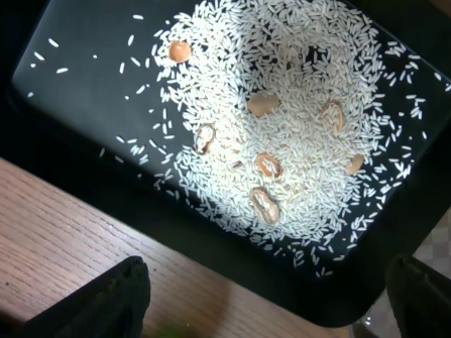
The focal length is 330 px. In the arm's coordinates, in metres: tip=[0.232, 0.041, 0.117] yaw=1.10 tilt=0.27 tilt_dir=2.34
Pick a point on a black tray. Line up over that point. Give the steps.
Black tray: pixel (61, 35)
Going straight down, the gripper lands at: (248, 170)
Offset right in the image ≈ -0.111 m
Offset up in the image ≈ 0.081 m
Image right, in the arm's axes = (cos(yaw), sin(yaw)) = (cos(1.10), sin(1.10)) = (0.454, 0.891)
Image up, in the arm's axes = (-sin(yaw), cos(yaw)) = (-0.891, 0.454)
Move = offset right × image right + offset up × image up = -0.111 × (0.454, 0.891) + 0.081 × (-0.891, 0.454) = (-0.123, -0.062) m
Target = tip + move = (0.232, 0.041) + (-0.123, -0.062) = (0.109, -0.021) m
Length of the move = √((-0.123)² + (-0.062)²) = 0.138 m
Lined up already (within 0.02 m)? 0.138 ≥ 0.02, so no
